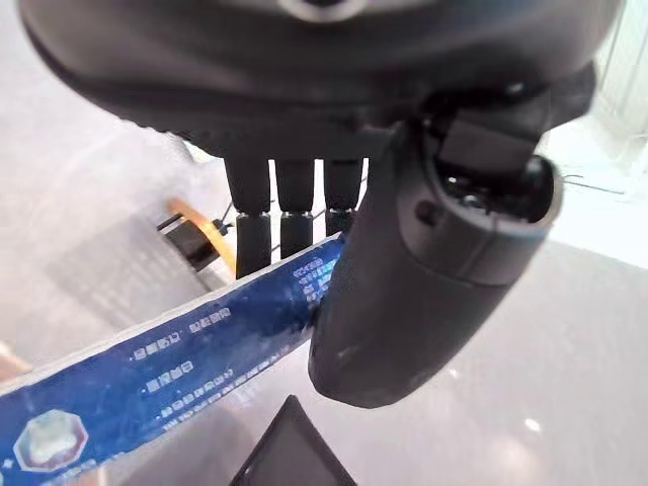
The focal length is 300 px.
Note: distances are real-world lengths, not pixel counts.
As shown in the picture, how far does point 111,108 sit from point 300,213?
91 millimetres

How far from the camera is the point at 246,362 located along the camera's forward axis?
0.09 m

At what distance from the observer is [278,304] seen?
10.1cm

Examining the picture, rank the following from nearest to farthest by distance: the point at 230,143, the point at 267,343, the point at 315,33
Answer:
1. the point at 315,33
2. the point at 230,143
3. the point at 267,343

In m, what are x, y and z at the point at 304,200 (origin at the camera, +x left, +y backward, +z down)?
(0.009, -0.137, -0.024)

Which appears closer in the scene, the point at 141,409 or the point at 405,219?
the point at 405,219

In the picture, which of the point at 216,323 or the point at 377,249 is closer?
the point at 377,249

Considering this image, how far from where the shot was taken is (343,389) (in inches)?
3.06

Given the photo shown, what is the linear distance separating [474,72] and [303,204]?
0.333 feet

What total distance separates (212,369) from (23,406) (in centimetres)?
4.1

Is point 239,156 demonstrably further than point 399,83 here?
Yes

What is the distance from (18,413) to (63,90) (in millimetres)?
390

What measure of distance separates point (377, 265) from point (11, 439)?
9.1 cm

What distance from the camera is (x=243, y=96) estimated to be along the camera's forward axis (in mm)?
45

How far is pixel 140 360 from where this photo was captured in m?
0.08

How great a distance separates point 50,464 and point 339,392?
7.0 cm

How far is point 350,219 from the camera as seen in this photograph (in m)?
0.14

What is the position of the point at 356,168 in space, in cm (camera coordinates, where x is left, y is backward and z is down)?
(-1.4, -13.2, -3.8)

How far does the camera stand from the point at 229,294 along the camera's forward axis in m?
0.10

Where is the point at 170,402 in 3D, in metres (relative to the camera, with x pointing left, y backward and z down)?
(0.041, -0.082, 0.040)

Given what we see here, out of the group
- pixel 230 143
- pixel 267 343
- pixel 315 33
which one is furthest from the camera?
pixel 267 343

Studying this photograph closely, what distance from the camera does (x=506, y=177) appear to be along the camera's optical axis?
0.156 ft

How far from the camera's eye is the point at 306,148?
7.9cm
